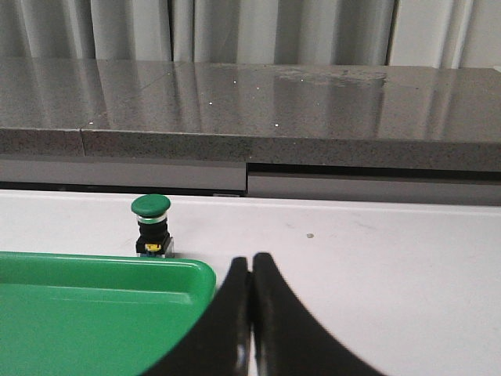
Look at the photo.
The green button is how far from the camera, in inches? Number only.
15.0
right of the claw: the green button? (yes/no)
no
